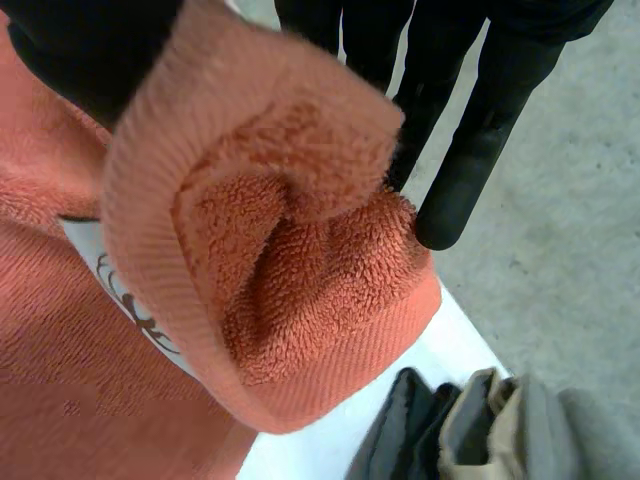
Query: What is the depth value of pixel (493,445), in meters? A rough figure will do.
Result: 0.25 m
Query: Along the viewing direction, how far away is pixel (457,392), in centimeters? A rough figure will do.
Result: 35 cm
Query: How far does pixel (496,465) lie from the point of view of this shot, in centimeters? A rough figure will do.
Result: 22 cm
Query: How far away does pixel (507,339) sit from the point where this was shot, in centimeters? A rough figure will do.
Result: 60 cm
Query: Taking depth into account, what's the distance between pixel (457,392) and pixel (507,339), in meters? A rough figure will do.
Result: 0.30 m
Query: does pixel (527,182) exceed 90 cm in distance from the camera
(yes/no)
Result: no
